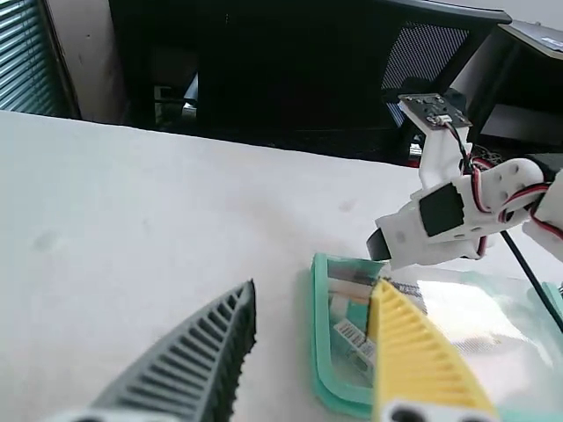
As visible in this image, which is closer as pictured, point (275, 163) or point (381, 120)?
point (275, 163)

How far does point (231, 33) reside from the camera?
0.604m

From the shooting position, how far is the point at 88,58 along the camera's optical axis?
112.2cm

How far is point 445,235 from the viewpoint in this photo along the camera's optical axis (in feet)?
0.938

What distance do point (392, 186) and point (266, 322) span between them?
268 millimetres

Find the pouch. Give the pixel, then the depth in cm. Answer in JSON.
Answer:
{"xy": [320, 352], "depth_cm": 28.2}

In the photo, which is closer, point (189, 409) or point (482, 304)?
point (189, 409)

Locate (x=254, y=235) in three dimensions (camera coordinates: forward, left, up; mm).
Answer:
(389, 26, -24)

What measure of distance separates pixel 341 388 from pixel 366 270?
0.115 m

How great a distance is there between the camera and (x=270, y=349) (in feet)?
0.964

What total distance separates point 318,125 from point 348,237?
0.401 m

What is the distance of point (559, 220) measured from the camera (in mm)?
228

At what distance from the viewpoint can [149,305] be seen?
308mm

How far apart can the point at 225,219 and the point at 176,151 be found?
13.5cm

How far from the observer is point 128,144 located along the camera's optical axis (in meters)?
0.477

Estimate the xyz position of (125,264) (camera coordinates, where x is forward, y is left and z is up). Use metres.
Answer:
(0.336, 0.132, -0.045)

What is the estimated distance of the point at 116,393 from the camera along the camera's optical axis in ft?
0.274

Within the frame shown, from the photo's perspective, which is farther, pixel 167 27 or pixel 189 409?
pixel 167 27
